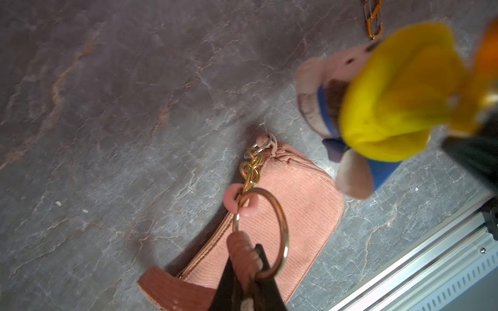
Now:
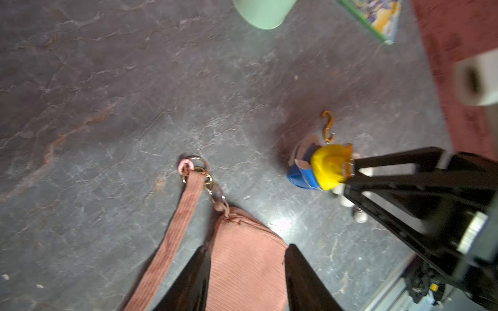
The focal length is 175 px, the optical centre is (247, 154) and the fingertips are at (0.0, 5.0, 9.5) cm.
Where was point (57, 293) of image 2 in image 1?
[99, 216]
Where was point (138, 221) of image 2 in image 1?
[150, 155]
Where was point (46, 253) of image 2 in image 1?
[81, 185]
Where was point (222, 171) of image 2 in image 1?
[228, 95]
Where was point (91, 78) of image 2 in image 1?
[67, 5]
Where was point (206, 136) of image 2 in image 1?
[204, 55]
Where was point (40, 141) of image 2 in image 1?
[44, 83]
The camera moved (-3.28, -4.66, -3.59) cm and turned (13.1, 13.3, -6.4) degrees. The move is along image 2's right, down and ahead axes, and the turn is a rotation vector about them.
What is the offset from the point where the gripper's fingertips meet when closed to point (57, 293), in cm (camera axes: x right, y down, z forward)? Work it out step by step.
Same point in image 1: (99, 216)
Lens distortion: small
With the camera's turn undone = (99, 216) rotated by (-13.1, -13.3, 6.4) degrees = (-32, 267)
Disparity in x = -32 - 57 = -89 px
Pixels from centre = -32 - 247 = -279 px
Depth = (focal length · move right - pixels from centre · move ahead) / disparity = (175 · (-3.28) - (-279) · (-3.59)) / (-89) = (-574 - 1001.61) / (-89) = -1575.61 / (-89) = 17.7 cm
Right of the camera ≈ -19.3 cm
Down from the camera ≈ 13.2 cm
Offset = (right, down, depth) - fingertips = (-19.3, 13.2, 17.7) - (0.0, 5.0, 9.5) = (-19.3, 8.2, 8.2) cm
Would closing now pinch that exact spot? no
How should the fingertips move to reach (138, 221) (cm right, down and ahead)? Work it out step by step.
Same point in image 1: (150, 155)
Lens distortion: small
With the camera's turn undone = (150, 155) rotated by (-13.1, -13.3, 6.4) degrees = (83, 184)
Disparity in x = 83 - 138 = -55 px
Pixels from centre = 83 - 247 = -164 px
Depth = (focal length · move right - pixels from centre · move ahead) / disparity = (175 · (-3.28) - (-164) · (-3.59)) / (-55) = (-574 - 588.76) / (-55) = -1162.76 / (-55) = 21.1 cm
Right of the camera ≈ -13.1 cm
Down from the camera ≈ 7.7 cm
Offset = (right, down, depth) - fingertips = (-13.1, 7.7, 21.1) - (0.0, 5.0, 9.5) = (-13.1, 2.7, 11.6) cm
Would closing now pinch that exact spot? no
